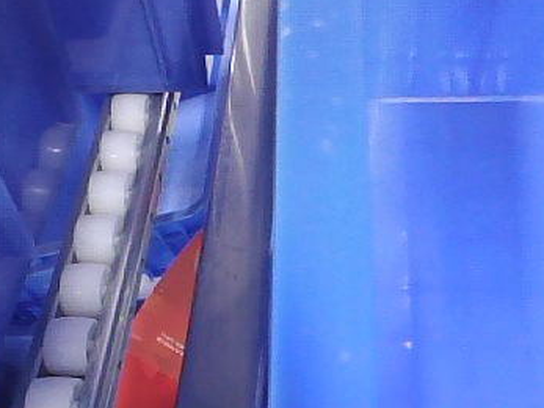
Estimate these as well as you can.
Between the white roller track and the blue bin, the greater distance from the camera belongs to the white roller track.
